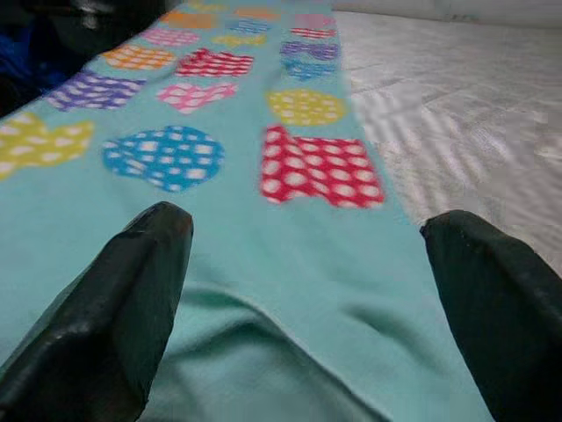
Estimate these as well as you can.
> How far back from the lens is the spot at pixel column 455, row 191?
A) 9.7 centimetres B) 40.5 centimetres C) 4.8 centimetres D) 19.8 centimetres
B) 40.5 centimetres
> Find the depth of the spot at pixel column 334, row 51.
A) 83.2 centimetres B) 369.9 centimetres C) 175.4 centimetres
A) 83.2 centimetres
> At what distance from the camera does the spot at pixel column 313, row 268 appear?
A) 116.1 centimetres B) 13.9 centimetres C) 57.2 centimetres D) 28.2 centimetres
D) 28.2 centimetres
